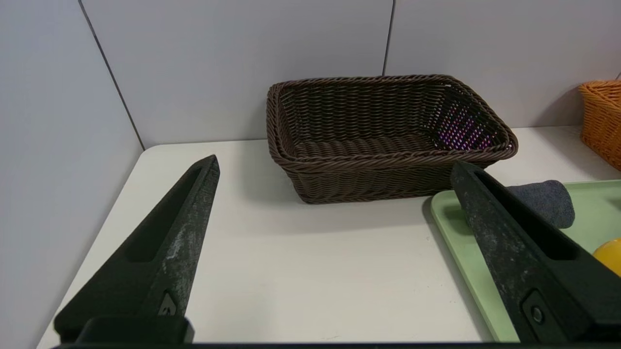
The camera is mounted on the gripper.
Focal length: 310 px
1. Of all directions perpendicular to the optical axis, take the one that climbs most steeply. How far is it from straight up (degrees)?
41 degrees
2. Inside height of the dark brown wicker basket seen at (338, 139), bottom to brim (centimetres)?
9.1cm
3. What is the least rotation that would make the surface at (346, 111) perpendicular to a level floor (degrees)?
9 degrees
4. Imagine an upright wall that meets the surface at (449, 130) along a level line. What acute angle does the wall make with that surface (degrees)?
15 degrees
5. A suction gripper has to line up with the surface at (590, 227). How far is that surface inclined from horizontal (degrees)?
0 degrees
